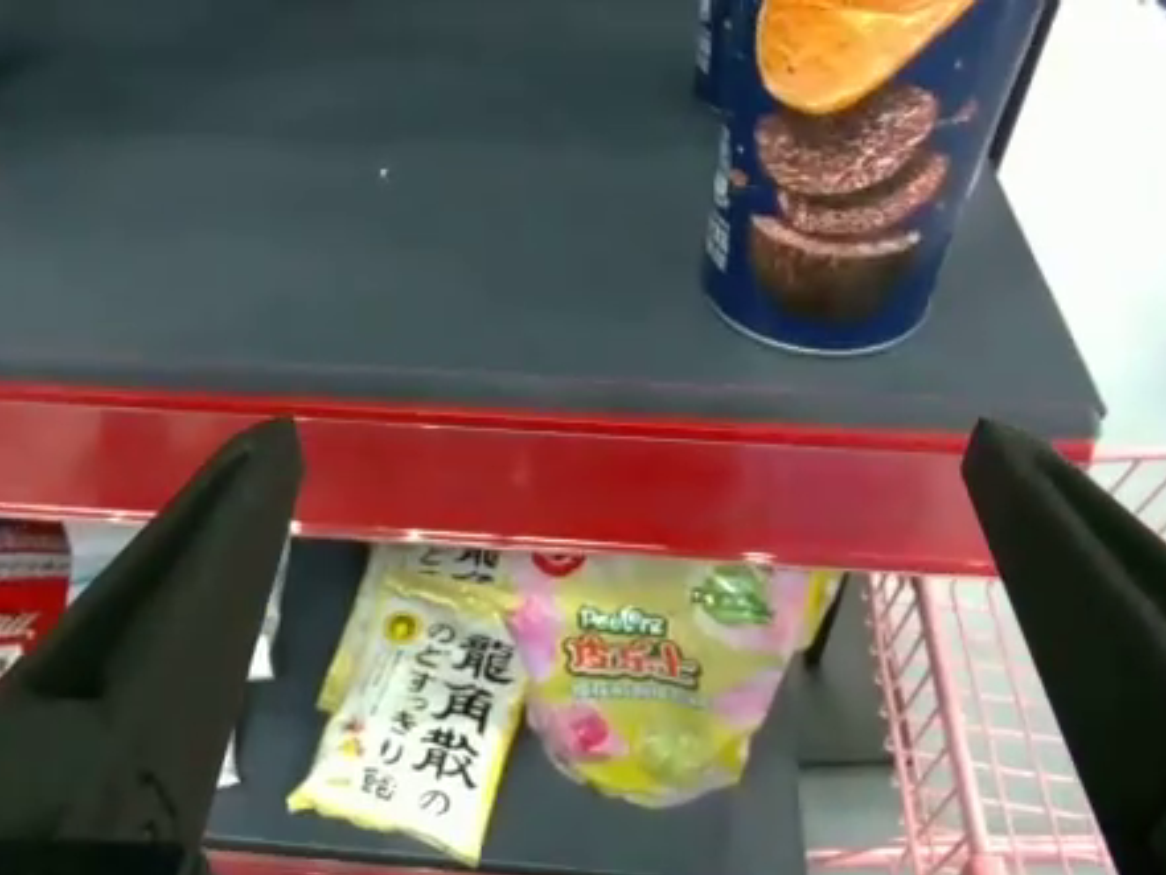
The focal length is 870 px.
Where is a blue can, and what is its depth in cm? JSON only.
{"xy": [868, 80], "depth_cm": 18.0}
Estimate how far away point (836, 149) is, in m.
0.19
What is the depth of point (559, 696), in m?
0.54
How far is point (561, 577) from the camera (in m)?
0.50
